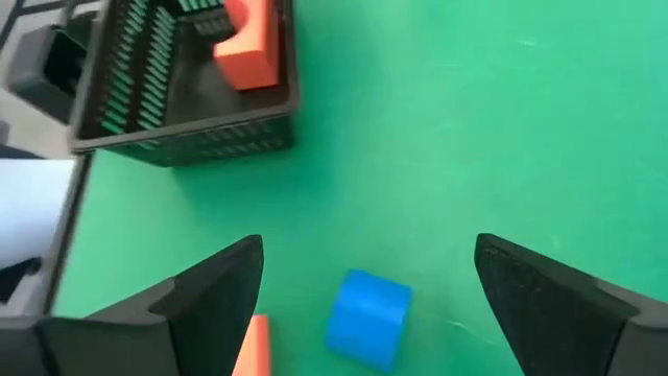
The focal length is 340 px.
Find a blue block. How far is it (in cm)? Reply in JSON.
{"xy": [367, 316], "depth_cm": 14.1}
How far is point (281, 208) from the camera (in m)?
0.189
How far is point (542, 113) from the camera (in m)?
0.183
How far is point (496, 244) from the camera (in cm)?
9.4
